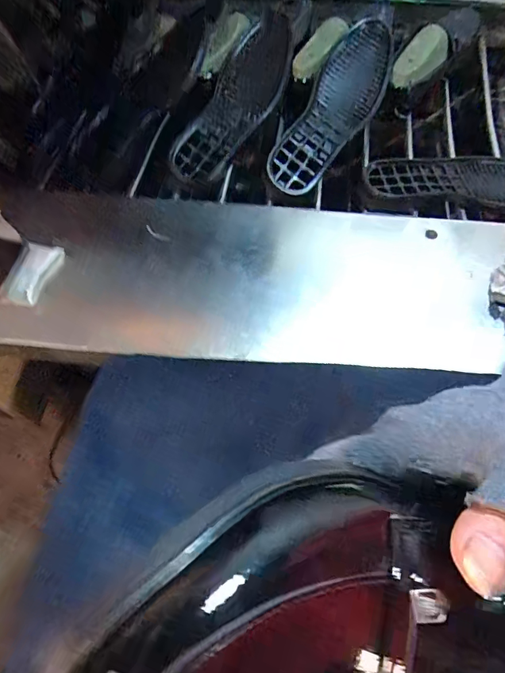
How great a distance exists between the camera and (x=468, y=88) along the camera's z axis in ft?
2.765

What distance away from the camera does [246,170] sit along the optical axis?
1.995 feet

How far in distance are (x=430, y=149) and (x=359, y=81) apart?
0.389m

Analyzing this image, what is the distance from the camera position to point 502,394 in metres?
0.218

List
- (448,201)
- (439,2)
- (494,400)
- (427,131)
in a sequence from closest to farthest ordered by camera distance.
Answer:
(494,400) → (448,201) → (439,2) → (427,131)

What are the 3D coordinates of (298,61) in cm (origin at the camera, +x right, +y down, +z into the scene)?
(6.4, -38.2, 60.5)

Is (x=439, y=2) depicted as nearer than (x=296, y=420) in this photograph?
No

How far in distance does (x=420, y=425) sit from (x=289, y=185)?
0.445 metres

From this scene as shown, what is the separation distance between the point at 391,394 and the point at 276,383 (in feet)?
0.378

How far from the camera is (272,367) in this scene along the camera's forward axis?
1.439 feet

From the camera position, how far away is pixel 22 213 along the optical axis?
56.5cm

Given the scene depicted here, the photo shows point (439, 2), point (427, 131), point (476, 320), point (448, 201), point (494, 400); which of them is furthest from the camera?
point (427, 131)

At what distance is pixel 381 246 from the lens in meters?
0.535

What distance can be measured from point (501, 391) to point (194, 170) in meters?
0.508

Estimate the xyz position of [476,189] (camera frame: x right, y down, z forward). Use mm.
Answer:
(303, -199, 586)

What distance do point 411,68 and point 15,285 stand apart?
2.078 ft

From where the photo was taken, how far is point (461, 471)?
20.4 centimetres

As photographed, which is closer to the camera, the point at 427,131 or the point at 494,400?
the point at 494,400

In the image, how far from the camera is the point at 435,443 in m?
0.208

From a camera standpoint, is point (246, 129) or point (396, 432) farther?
point (246, 129)

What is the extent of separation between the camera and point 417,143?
898 millimetres

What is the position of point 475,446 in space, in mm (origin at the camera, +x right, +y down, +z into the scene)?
(104, 52, 201)

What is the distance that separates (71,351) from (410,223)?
0.423m
